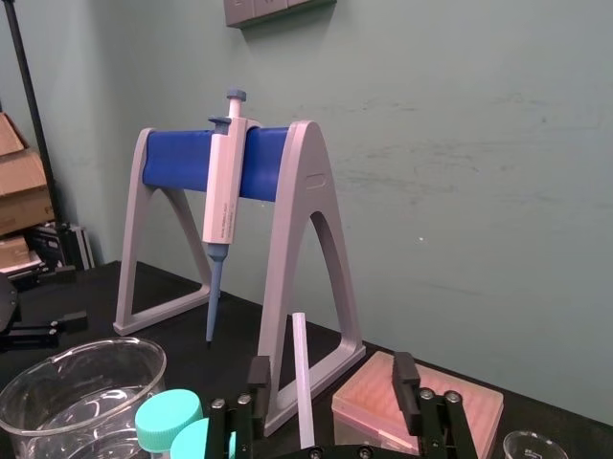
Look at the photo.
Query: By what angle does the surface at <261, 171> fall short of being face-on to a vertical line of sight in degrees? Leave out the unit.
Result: 73
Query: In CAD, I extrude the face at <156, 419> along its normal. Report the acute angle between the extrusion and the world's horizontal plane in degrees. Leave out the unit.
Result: 85
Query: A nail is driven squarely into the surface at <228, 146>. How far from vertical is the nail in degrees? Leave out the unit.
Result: 86
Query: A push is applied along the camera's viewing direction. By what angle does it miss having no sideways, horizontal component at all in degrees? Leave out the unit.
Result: 73
